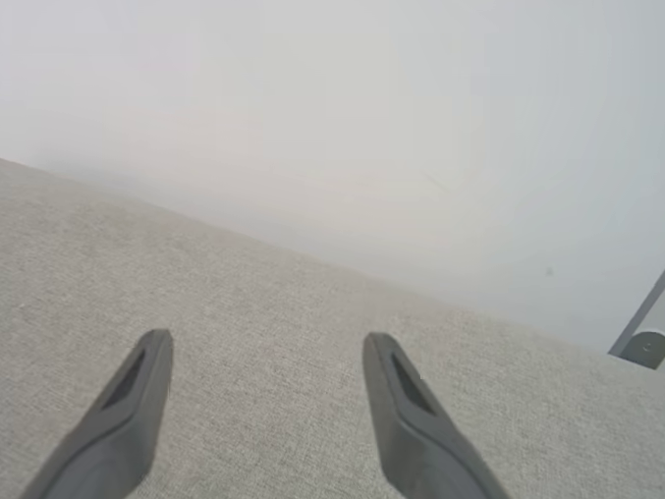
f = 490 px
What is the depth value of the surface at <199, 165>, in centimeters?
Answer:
Approximately 60.0cm.
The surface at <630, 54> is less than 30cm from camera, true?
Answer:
nope
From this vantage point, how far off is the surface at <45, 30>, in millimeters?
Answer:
570mm from the camera.
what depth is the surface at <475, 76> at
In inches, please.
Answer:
19.0in.
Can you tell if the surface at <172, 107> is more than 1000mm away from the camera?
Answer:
nope
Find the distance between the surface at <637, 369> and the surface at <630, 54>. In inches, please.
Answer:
roughly 10.6in
